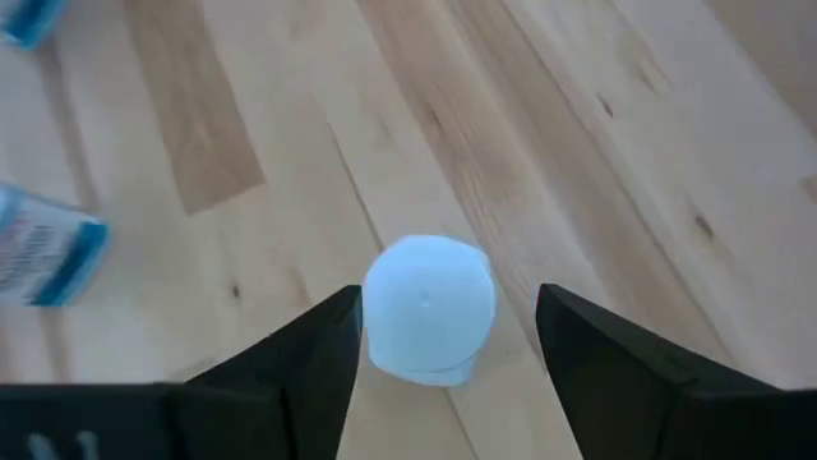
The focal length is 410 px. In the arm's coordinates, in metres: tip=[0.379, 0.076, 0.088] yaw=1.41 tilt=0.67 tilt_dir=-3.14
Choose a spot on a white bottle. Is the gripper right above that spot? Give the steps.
White bottle: pixel (428, 307)
Where the gripper would land: (454, 307)
Offset right in the image ≈ -0.007 m
Offset up in the image ≈ 0.000 m
Image right, in the arm's axes = (cos(yaw), sin(yaw)) = (cos(1.41), sin(1.41)) = (0.160, 0.987)
Image up, in the arm's axes = (-sin(yaw), cos(yaw)) = (-0.987, 0.160)
Move = offset right * image right + offset up * image up = -0.007 * (0.160, 0.987) + 0.000 * (-0.987, 0.160) = (-0.001, -0.007) m
Target = tip + move = (0.379, 0.076) + (-0.001, -0.007) = (0.378, 0.069) m
Distance to move = sqrt((-0.001)^2 + (-0.007)^2) = 0.007 m
Lined up (within 0.02 m)? 0.007 < 0.02, so yes
